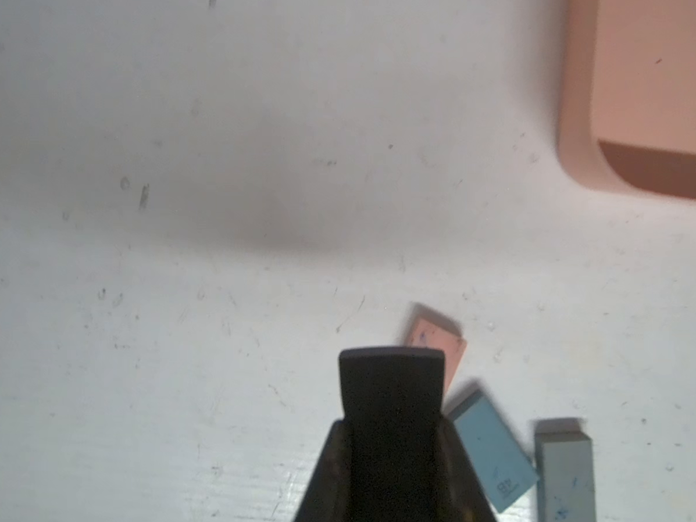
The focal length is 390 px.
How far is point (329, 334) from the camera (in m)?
0.186
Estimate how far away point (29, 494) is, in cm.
17.1
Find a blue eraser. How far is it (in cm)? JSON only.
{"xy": [489, 449], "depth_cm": 17.8}
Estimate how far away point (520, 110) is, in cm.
20.0
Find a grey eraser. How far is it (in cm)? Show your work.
Pixel: (566, 482)
Edges: (537, 490), (594, 488)
Size in the image = √((594 - 537)² + (490 - 488)²) = 57 px
Physical size ≈ 2.7 cm
Distance = focal length · physical size / size in the image = 390 · 2.7 / 57 = 18.5 cm
